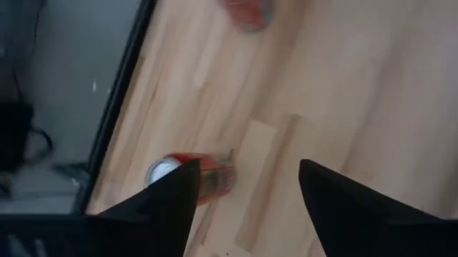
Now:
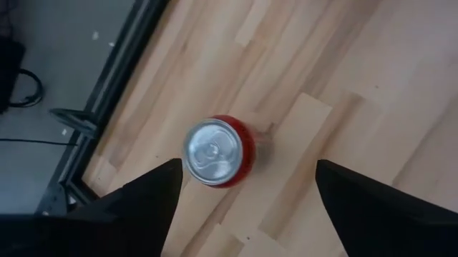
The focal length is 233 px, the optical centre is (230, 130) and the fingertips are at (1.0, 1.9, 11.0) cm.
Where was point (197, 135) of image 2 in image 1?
[154, 174]
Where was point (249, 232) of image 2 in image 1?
[227, 248]
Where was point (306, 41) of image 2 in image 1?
[248, 75]
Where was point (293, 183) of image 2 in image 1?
[256, 199]
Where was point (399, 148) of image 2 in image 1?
[335, 155]
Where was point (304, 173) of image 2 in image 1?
[264, 188]
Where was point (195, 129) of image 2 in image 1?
[152, 169]
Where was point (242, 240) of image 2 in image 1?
[222, 256]
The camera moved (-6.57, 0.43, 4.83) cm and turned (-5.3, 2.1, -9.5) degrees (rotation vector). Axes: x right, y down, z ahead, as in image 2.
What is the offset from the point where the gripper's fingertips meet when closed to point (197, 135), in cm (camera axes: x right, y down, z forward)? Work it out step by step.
Match in image 1: (154, 174)
Lens distortion: small
With the camera's turn undone = (154, 174) rotated by (5.3, -2.1, 9.5) degrees = (141, 139)
Parallax in x = 141 - 197 = -56 px
Pixels from centre = 141 - 230 = -89 px
Depth = (focal length · move right - pixels from centre · move ahead) / parallax = (233 · (-6.57) - (-89) · 4.83) / (-56) = (-1530.81 - (-429.87)) / (-56) = -1100.94 / (-56) = 19.7 cm
Right of the camera = (x - centre x) · depth / focal length = (197 - 230) · 19.7 / 233 = -2.8 cm
Down from the camera = (y - centre y) · depth / focal length = (135 - 130) · 19.7 / 233 = 0.4 cm
Offset = (right, down, depth) - fingertips = (-2.8, 0.4, 19.7) - (1.0, 1.9, 11.0) = (-3.8, -1.5, 8.7) cm
If I closed now, would that point be between the fingertips? no
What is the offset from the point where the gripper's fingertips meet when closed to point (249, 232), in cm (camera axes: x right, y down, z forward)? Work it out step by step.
Match in image 1: (227, 248)
Lens distortion: small
With the camera's turn undone = (227, 248) rotated by (5.3, -2.1, 9.5) degrees = (202, 220)
Parallax in x = 202 - 249 = -47 px
Pixels from centre = 202 - 230 = -28 px
Depth = (focal length · move right - pixels from centre · move ahead) / parallax = (233 · (-6.57) - (-28) · 4.83) / (-47) = (-1530.81 - (-135.24)) / (-47) = -1395.57 / (-47) = 29.7 cm
Right of the camera ≈ 2.4 cm
Down from the camera ≈ 13.2 cm
Offset = (right, down, depth) - fingertips = (2.4, 13.2, 29.7) - (1.0, 1.9, 11.0) = (1.4, 11.3, 18.7) cm
If I closed now, would that point be between the fingertips? no
